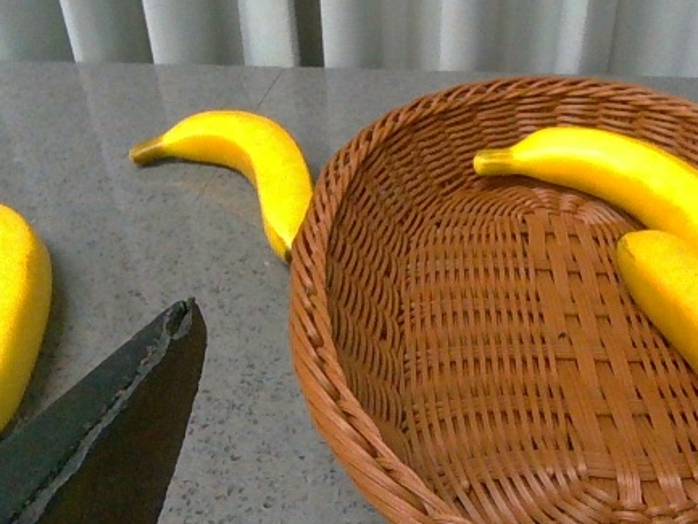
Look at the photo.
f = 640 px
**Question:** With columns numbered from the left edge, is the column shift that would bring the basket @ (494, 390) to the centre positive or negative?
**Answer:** Negative

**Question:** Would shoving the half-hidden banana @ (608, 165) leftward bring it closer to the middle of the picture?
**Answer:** Yes

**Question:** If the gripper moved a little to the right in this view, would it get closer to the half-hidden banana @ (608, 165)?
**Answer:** Yes

